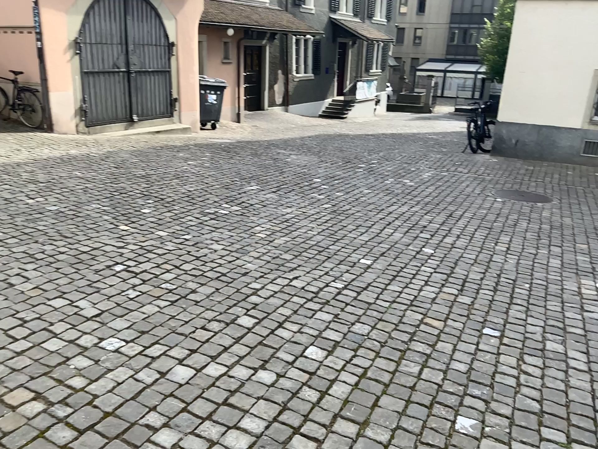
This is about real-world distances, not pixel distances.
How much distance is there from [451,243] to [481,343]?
1.88 metres

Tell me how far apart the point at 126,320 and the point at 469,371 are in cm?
183

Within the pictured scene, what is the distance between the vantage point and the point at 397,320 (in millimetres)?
2988

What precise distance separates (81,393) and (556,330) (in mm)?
2663

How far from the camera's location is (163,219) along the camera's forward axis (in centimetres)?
456

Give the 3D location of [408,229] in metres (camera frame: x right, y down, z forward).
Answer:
(1.13, 0.04, 4.89)

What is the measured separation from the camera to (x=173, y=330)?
266cm

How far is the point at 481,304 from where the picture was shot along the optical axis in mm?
3316

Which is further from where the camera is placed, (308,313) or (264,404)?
(308,313)

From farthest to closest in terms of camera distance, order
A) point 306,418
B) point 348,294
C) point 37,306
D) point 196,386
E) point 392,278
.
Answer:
point 392,278
point 348,294
point 37,306
point 196,386
point 306,418

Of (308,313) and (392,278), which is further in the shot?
(392,278)

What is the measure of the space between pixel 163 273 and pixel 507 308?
7.55 feet

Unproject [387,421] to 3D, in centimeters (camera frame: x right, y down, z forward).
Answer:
(40, 83, 211)

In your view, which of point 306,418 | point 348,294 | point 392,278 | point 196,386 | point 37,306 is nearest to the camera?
point 306,418

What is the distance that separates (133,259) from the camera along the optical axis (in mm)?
3572

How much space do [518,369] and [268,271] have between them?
1719mm

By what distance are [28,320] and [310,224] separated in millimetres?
2710

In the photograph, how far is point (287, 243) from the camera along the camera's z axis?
4.20m

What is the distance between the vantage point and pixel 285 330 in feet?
9.07

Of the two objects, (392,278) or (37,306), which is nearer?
(37,306)

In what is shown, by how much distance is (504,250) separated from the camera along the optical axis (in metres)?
4.49

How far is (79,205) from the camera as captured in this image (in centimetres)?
483

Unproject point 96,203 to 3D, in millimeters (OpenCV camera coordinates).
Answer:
(-1969, -211, 4945)
